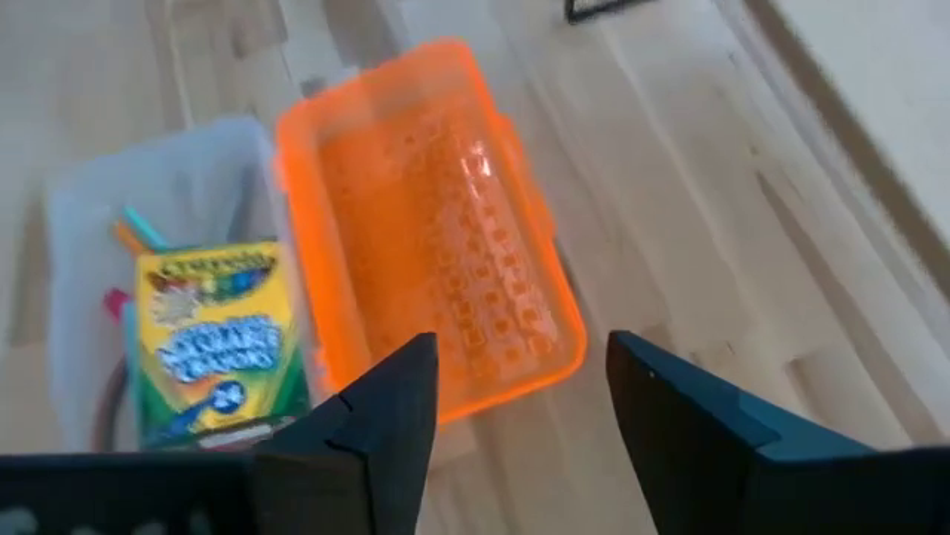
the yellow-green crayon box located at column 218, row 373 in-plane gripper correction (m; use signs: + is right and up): (-0.139, -0.073)
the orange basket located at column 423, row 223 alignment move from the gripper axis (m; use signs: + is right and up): (-0.049, -0.027)
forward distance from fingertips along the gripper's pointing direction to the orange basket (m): 0.207
